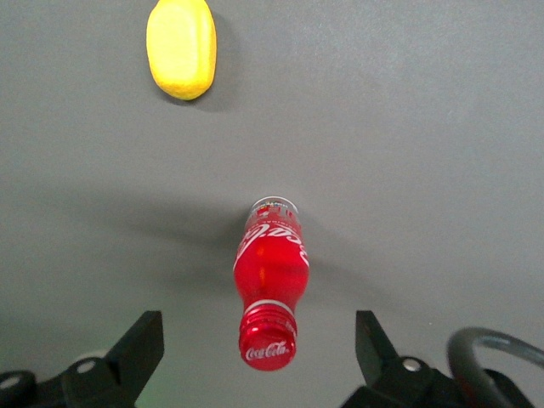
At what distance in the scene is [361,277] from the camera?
1.128 ft

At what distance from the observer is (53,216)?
1.049 feet

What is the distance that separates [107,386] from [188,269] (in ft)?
0.82

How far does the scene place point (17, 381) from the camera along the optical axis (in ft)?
0.34

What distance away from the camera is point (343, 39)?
28.1cm

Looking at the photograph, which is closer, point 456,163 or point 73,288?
point 456,163

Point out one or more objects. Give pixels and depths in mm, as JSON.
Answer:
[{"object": "coke bottle", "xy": [273, 267], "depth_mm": 184}]

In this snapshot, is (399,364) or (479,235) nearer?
(399,364)

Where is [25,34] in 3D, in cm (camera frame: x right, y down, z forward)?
(-21.2, -14.4, 27.6)

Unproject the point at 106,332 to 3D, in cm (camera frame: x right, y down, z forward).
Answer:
(-18.6, 14.1, 35.7)

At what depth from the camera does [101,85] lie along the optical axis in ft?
0.94

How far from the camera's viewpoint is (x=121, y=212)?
32.0cm

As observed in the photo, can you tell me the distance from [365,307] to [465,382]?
277 mm

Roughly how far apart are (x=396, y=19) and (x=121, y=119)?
25.7cm

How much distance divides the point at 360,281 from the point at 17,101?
14.53 inches

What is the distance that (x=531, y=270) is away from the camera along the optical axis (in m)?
0.35

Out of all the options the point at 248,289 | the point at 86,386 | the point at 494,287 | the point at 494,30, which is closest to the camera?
the point at 86,386

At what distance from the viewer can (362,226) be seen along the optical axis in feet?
1.08
